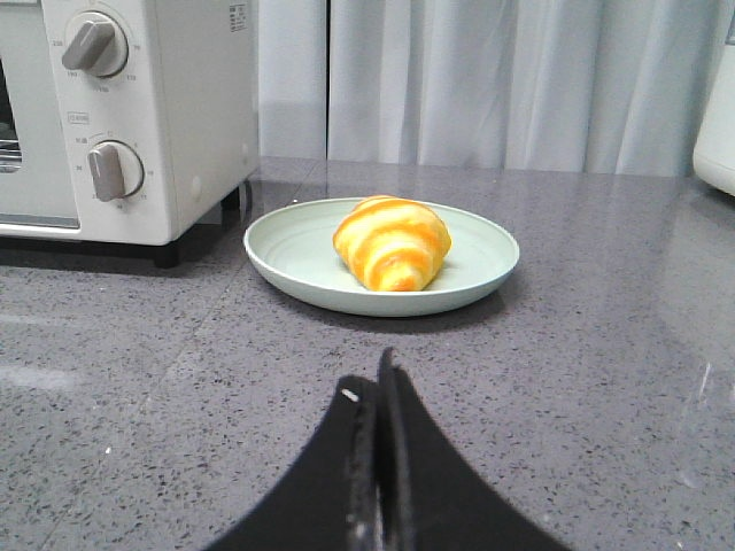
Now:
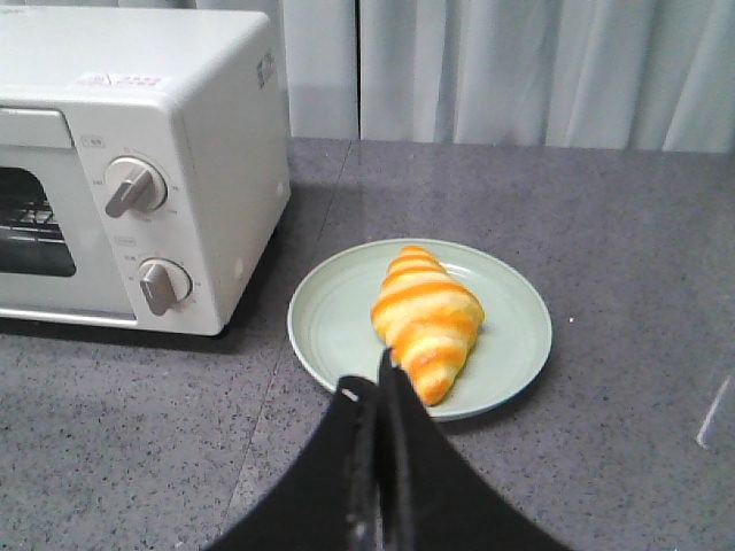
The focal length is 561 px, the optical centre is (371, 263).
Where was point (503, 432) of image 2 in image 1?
[473, 332]
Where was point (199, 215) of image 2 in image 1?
[159, 91]
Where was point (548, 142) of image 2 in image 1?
[508, 166]
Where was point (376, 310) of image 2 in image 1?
[338, 231]
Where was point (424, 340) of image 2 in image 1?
[388, 244]
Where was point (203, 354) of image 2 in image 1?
[149, 277]
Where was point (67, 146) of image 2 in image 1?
[32, 2]
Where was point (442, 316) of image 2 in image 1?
[407, 226]
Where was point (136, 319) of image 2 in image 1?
[79, 227]
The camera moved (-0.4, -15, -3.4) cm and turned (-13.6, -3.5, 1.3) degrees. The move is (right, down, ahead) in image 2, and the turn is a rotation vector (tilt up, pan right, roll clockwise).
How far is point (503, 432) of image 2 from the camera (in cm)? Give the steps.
Match in image 1: (473, 332)
Lens distortion: small
Corrected for the turn = (473, 332) rotated by (13.6, 3.5, -1.3) degrees = (509, 195)
Disparity in y = 195 − 432 = -237 px
Pixels from centre = 195 − 263 = -68 px
Depth = (focal length × move down − pixels from centre × move ahead) / disparity = (561 × (-15) − (-68) × (-3.4)) / (-237) = (-8415 − 231.2) / (-237) = -8646.2 / (-237) = 36.5 cm
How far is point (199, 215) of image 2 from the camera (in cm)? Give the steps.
Match in image 1: (159, 91)
Lens distortion: small
Corrected for the turn = (159, 91) rotated by (13.6, 3.5, -1.3) degrees = (171, -58)
Disparity in y = -58 − 215 = -273 px
Pixels from centre = -58 − 263 = -321 px
Depth = (focal length × move down − pixels from centre × move ahead) / disparity = (561 × (-15) − (-321) × (-3.4)) / (-273) = (-8415 − 1091.4) / (-273) = -9506.4 / (-273) = 34.8 cm
